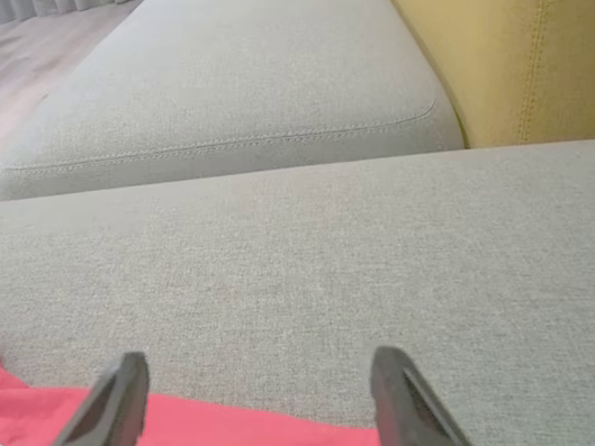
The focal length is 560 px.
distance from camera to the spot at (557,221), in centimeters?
about 32.9 centimeters
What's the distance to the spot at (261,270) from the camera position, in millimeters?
about 311 millimeters
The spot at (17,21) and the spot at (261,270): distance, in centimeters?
about 403.8 centimeters
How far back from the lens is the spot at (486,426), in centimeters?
about 21.0 centimeters
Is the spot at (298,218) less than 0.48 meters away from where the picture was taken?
yes
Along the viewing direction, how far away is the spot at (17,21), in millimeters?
about 3680 millimeters
